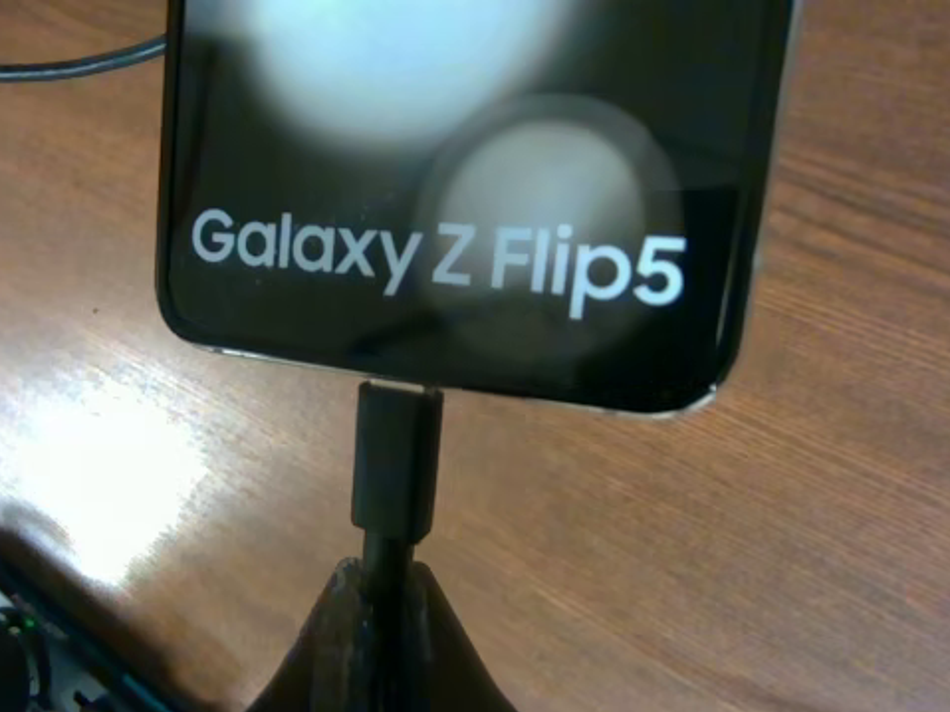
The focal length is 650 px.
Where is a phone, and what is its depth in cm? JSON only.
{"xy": [467, 169], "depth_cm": 6.8}
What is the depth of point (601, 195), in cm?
6.3
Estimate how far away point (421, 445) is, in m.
0.084
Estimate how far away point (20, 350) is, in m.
0.411
